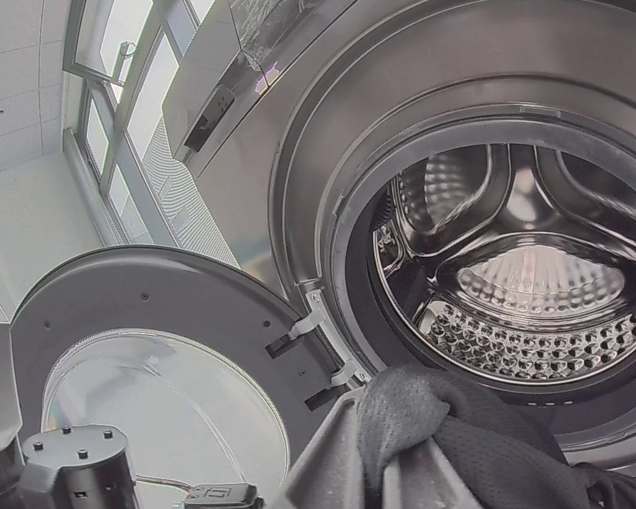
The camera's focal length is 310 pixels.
between the surface at column 200, row 381 and the surface at column 236, row 248 which is further from camera the surface at column 236, row 248
Give the depth of the surface at column 532, row 188 relative to the camera. (in cm) 37.4 cm
Estimate how far from the lens the surface at column 292, row 196 is. (in cm) 29.5 cm
Less than 50 cm between the lens and the surface at column 350, row 121? yep
Distance of the surface at column 413, row 289 from the lens, in cm? 51.5 cm
depth of the surface at column 395, row 313
(in cm) 36.6 cm
Measure the straight-line distance from the surface at column 350, row 121 to the surface at column 292, row 196. (in cm) 10.1 cm
